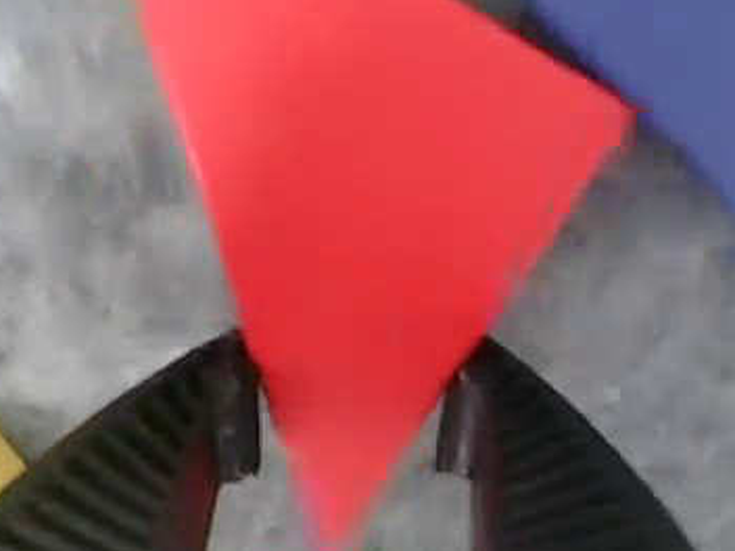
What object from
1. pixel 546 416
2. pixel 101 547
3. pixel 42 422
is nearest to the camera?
pixel 101 547

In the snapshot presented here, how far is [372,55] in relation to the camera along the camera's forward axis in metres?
0.102

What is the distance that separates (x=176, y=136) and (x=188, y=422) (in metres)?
0.035

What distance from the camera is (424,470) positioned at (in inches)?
5.48

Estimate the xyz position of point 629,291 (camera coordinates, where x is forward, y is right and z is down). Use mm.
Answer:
(127, 35, 2)

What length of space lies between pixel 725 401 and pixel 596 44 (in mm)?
59

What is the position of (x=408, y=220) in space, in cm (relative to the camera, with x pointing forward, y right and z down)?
(11.0, 0.5, -0.6)

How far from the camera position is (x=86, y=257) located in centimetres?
12.2

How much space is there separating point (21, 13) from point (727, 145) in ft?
0.279

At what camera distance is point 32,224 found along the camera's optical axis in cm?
11.9

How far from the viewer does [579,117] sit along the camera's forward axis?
0.349ft

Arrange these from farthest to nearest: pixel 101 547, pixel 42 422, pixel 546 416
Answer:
pixel 42 422
pixel 546 416
pixel 101 547

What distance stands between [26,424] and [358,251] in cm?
5.7

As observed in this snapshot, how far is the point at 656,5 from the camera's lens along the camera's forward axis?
0.340ft

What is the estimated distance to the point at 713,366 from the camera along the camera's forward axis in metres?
0.133

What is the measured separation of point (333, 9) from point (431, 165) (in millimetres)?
21

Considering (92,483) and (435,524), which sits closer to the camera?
(92,483)

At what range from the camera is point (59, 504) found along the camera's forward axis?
0.302 feet

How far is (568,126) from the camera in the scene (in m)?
0.107

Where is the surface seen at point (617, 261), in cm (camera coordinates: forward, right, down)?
(12.5, 3.3, -0.2)

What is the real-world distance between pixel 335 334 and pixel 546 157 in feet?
0.107

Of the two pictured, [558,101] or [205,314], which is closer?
[558,101]

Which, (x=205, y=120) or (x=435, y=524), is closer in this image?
(x=205, y=120)
